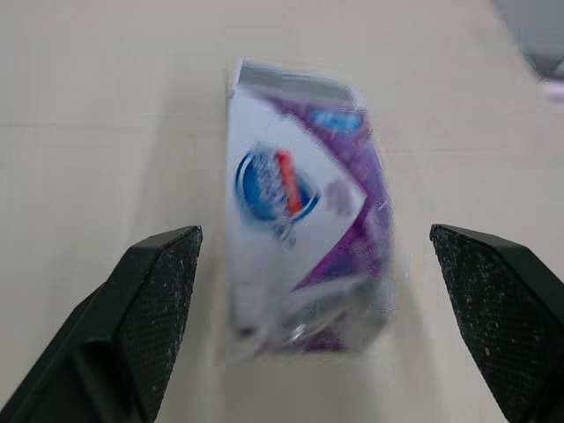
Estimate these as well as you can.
- more distant of the spot at (x=293, y=253) / the spot at (x=182, y=135): The spot at (x=182, y=135).
- less depth (the spot at (x=526, y=256) vs the spot at (x=334, y=273)): The spot at (x=526, y=256).
- the spot at (x=191, y=132) distance to camera: 16.4 cm.
- the spot at (x=279, y=287) range from camera: 9.6 cm.
